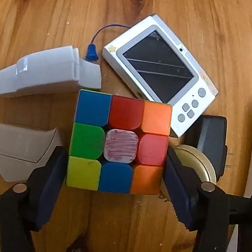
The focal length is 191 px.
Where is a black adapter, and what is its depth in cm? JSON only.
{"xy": [210, 136], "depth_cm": 14.1}
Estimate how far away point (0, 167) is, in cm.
11.9
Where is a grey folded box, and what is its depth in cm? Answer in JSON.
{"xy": [17, 151], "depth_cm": 12.0}
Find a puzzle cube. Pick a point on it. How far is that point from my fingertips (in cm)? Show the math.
Where the fingertips would meet: pixel (111, 151), depth ≈ 13.1 cm
Puzzle cube: pixel (118, 141), depth ≈ 10.0 cm
Forward = object depth - fingertip depth = 10.0 - 13.1 = -3.1 cm
Right of the fingertips ≈ 0.4 cm
Down from the fingertips ≈ -1.4 cm
Total distance = √(forward² + right² + down²) = √((-3.1)² + 0.4² + (-1.4)²) = 3.4 cm
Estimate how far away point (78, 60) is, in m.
0.10
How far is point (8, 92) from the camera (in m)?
0.12
